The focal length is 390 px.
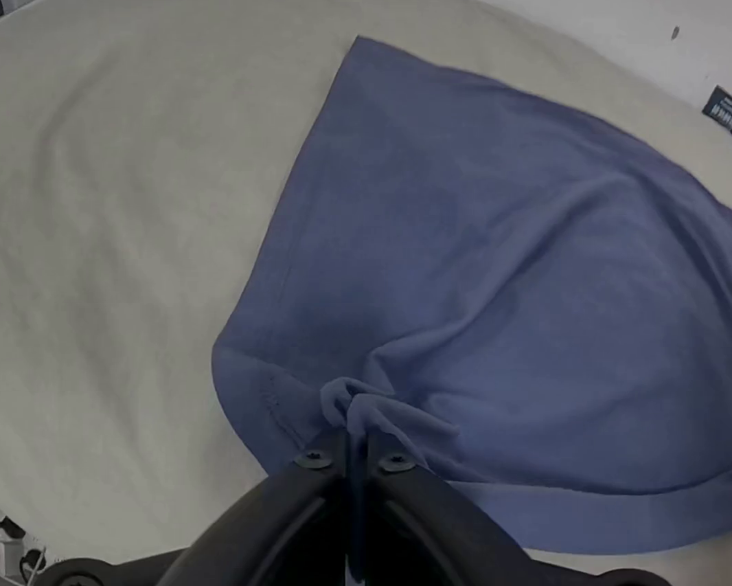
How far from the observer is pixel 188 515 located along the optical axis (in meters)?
0.135

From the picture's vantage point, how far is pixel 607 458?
184 millimetres

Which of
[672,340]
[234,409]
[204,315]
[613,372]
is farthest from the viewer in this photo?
[672,340]

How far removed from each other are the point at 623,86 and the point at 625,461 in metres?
0.781

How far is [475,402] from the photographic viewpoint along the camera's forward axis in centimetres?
18.7

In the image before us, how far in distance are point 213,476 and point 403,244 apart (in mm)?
164

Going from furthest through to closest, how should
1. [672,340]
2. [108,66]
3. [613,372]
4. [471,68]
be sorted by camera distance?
[471,68], [108,66], [672,340], [613,372]

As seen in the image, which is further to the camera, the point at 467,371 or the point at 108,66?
the point at 108,66

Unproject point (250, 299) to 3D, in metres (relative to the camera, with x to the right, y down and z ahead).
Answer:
(-0.059, 0.004, 0.194)

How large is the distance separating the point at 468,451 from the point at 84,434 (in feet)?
0.586

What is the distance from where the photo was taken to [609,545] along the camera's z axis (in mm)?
155

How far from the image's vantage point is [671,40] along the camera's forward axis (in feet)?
2.411

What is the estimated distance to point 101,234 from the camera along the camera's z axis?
0.634 ft

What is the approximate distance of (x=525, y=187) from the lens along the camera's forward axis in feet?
0.963

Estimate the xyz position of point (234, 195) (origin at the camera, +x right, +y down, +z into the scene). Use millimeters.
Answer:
(-82, -60, 230)

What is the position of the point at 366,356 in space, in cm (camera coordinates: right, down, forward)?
(0.0, 3.1, 18.9)

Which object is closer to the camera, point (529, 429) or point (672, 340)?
point (529, 429)

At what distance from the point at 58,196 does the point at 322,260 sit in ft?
0.600

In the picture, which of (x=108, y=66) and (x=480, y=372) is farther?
(x=108, y=66)

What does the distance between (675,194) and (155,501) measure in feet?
1.692

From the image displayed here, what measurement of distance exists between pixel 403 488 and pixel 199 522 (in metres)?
0.107

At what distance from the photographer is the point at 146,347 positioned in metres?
0.169

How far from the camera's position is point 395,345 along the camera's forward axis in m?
0.192
